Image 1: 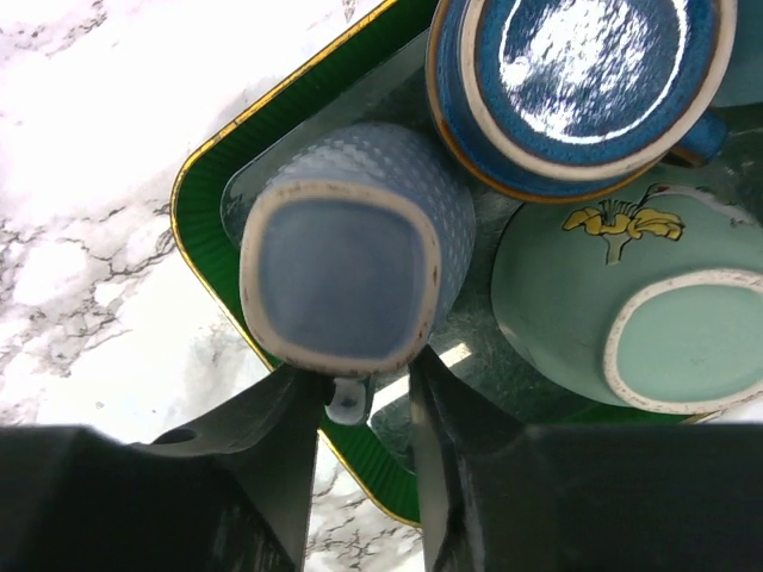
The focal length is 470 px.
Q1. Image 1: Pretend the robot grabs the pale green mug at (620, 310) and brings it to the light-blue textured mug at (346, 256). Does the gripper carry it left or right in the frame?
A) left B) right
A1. A)

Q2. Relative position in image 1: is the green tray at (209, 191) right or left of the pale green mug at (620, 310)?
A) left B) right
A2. A)

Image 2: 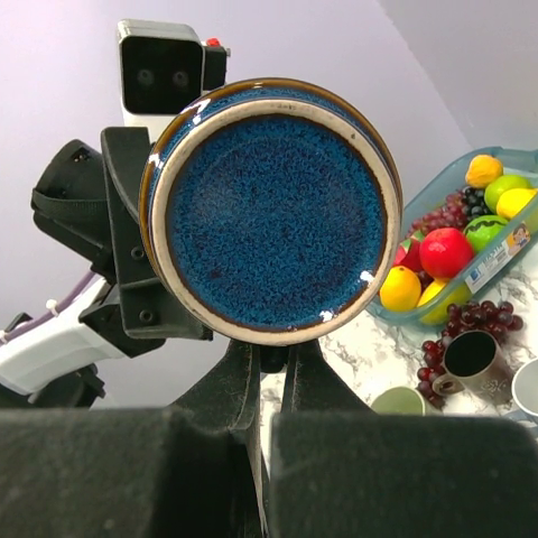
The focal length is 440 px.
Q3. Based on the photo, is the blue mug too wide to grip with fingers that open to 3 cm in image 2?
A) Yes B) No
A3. A)

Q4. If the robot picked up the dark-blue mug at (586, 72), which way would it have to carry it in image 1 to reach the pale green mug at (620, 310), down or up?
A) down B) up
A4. A)

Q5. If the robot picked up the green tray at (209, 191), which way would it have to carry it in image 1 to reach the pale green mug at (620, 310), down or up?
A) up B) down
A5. B)

